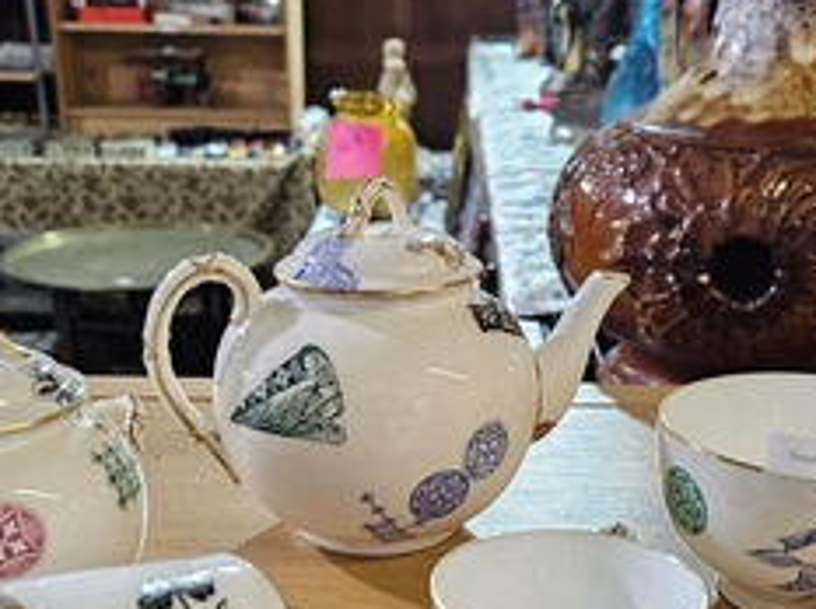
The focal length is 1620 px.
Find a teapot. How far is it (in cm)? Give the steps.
Location: (372, 379)
Opposite edges: (148, 372), (576, 383)
Size in pixels = √((576 - 148)² + (383 - 372)²) = 428 px
Physical size ≈ 15.3 cm
Distance = focal length · physical size / size in pixels = 1620 · 15.3 / 428 = 57.9 cm
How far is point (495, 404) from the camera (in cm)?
58.8
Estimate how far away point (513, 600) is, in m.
0.48
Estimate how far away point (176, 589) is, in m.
0.43
